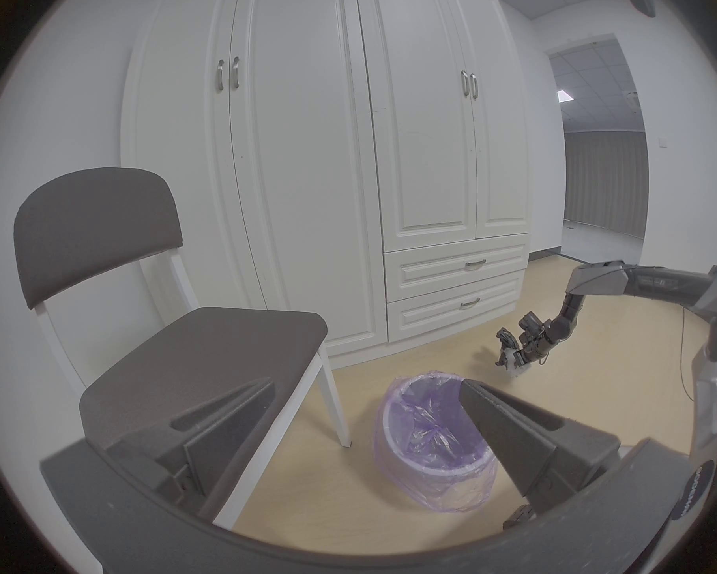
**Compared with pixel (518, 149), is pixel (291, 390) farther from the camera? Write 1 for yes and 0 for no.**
0

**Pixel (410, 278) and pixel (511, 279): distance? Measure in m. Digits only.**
0.599

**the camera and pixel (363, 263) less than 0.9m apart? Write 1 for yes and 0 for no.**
1

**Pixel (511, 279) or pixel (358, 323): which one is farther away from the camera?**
pixel (511, 279)

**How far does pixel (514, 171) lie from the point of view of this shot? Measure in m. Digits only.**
0.655

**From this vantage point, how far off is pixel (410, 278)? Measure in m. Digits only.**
0.712

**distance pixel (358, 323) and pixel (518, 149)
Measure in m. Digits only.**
1.003

